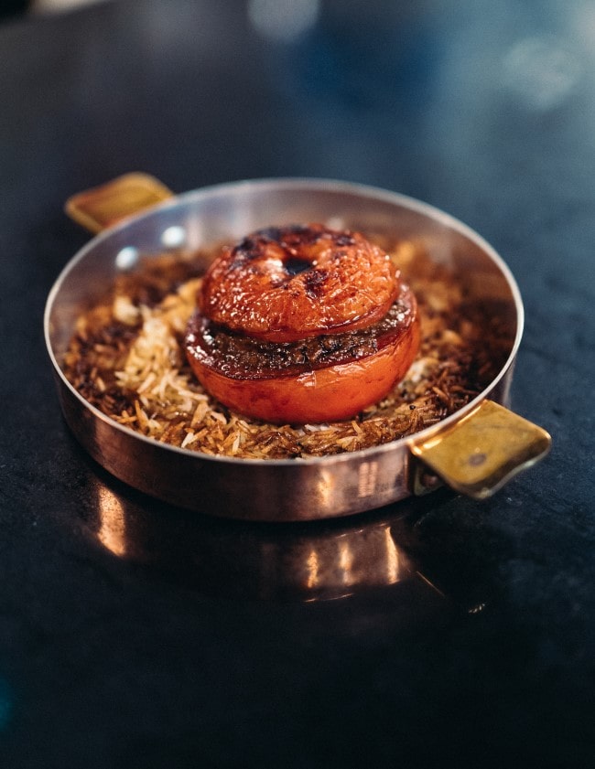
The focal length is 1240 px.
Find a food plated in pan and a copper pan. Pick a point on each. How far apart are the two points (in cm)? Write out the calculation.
Food plated in pan: pixel (199, 333), depth ≈ 40.3 cm
Copper pan: pixel (290, 482), depth ≈ 35.5 cm
Gap in the image plane ≈ 5.4 cm
Depth gap = 40.3 − 35.5 = 4.8 cm
Total distance = √(gap in the image plane² + depth gap²) = √(5.4² + 4.8²) = 7.2 cm
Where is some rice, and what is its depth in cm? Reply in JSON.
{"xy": [191, 420], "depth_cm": 39.7}
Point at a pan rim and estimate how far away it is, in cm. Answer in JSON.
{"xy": [296, 184], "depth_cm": 48.9}
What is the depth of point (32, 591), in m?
0.360
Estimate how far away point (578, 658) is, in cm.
34.2
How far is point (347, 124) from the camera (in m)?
0.606
